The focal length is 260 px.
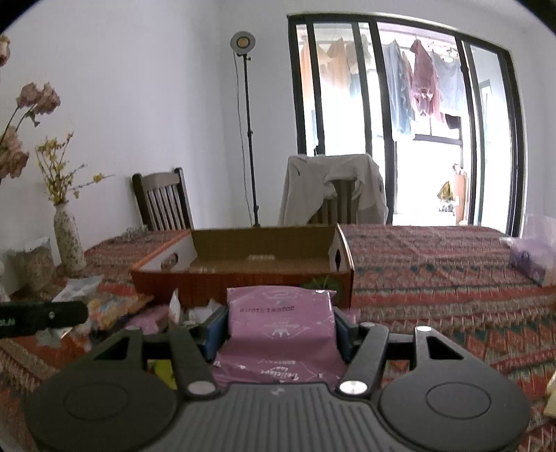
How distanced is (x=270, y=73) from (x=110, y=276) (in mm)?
1989

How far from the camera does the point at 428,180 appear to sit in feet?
10.666

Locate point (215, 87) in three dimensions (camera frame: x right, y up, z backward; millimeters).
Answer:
(-497, 1280, -1690)

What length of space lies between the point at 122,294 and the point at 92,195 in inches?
21.60

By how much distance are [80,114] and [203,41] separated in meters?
1.334

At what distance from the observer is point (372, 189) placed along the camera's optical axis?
1.184 meters

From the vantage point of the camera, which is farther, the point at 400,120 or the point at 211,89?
the point at 400,120

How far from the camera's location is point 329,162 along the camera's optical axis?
124.0 cm

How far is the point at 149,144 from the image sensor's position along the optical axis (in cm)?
103.4

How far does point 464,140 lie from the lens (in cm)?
290.8

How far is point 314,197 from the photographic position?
4.235 feet

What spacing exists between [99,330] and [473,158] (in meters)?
2.686

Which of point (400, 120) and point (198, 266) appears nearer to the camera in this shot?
point (198, 266)

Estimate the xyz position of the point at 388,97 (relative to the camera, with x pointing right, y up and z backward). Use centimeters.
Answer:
(91.3, 128.4, -174.1)

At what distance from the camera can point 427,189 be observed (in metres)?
3.294

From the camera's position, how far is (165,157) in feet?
3.914

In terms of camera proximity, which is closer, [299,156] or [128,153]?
[128,153]

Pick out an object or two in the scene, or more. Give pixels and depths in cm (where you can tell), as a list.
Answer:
- pink snack packet [281,313]: 12.3 cm
- glass doors [417,121]
- box [243,274]: 32.4 cm
